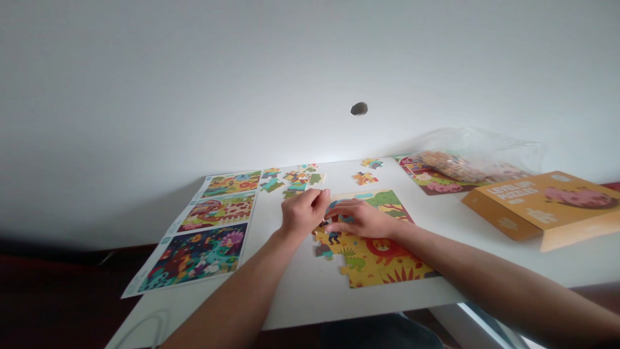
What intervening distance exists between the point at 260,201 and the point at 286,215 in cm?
19.1

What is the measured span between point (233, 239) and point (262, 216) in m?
0.073

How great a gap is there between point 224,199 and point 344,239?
0.339 meters

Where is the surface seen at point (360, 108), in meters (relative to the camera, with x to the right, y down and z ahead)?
(0.133, -0.228, 0.377)

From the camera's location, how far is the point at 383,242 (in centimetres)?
26.8

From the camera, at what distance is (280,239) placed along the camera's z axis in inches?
10.06

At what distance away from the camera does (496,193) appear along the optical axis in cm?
24.1

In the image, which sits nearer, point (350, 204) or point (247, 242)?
point (350, 204)

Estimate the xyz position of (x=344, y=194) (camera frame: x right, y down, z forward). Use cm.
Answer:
(9.0, 6.9, 38.7)

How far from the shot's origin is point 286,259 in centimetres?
24.4

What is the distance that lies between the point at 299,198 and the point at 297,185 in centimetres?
20.4

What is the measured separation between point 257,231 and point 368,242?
23.1cm

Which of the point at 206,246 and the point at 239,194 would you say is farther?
the point at 239,194

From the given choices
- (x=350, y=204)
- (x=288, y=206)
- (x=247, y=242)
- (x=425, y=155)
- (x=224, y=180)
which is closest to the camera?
(x=288, y=206)

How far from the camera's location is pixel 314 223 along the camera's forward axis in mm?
257

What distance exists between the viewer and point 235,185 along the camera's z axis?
19.61 inches

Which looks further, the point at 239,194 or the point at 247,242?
the point at 239,194

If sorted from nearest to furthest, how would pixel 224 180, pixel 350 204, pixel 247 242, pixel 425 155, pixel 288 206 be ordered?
1. pixel 288 206
2. pixel 350 204
3. pixel 247 242
4. pixel 425 155
5. pixel 224 180

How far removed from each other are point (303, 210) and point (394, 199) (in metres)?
0.236

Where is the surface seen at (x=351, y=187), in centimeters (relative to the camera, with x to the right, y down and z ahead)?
(11.6, 4.5, 40.4)

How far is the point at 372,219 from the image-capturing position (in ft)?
0.786

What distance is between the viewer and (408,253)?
0.791 feet

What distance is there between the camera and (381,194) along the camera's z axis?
0.360 m
